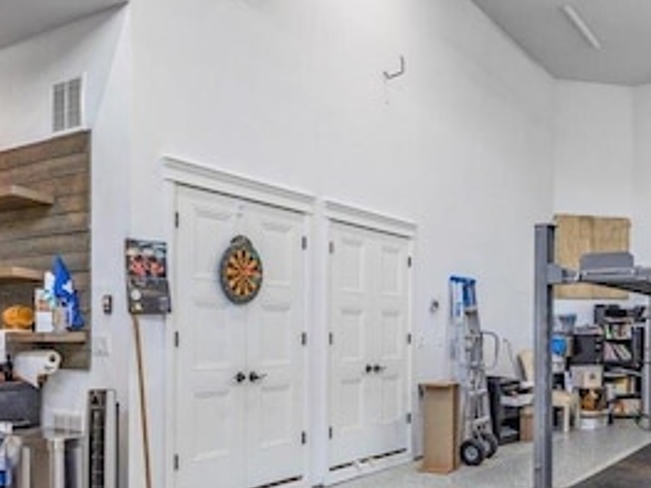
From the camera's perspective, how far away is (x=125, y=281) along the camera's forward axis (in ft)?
14.1

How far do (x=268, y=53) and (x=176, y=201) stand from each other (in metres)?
1.42

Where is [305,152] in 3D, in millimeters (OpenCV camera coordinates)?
(-118, -666, 5609)

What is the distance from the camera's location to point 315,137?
572 cm

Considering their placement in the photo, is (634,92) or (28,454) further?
(634,92)

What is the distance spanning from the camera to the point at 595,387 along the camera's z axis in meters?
9.05

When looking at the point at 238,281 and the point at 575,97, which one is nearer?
the point at 238,281

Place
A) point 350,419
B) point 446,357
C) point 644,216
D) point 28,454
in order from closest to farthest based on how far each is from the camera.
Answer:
point 28,454, point 350,419, point 446,357, point 644,216

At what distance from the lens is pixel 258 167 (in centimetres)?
519

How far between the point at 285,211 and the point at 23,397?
2.16 meters

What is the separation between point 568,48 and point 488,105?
1.83 m

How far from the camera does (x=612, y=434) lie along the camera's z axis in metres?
7.99

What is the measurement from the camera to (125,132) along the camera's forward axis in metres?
4.42

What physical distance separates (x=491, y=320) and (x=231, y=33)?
4463mm

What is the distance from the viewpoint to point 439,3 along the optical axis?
24.8ft

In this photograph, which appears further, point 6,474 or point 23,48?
point 23,48

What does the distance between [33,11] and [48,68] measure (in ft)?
1.19

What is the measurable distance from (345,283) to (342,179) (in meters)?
0.85

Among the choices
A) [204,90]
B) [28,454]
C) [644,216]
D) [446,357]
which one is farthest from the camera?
[644,216]

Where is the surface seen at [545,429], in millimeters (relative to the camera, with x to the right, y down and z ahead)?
(1684, 1414, 5092)

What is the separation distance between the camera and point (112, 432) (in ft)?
13.6

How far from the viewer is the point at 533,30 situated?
29.2 feet

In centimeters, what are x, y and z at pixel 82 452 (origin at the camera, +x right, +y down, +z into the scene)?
(-136, 120, 408)
